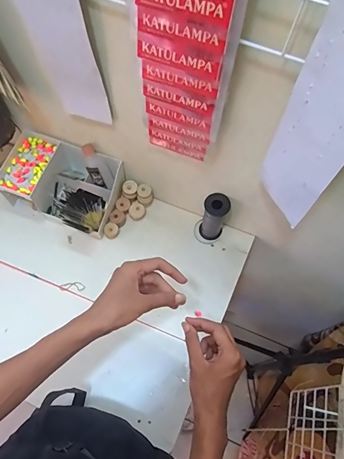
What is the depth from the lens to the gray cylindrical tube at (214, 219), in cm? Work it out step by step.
Edge pixels: (219, 192), (210, 240)
True size across the view ≈ 10.0 cm
Size in the image = √((219 − 210)² + (240 − 192)²) = 49 px
Focal length ≈ 350 px
Depth = focal length × true size ÷ size in the image = 350 × 10.0 ÷ 49 = 71.4 cm
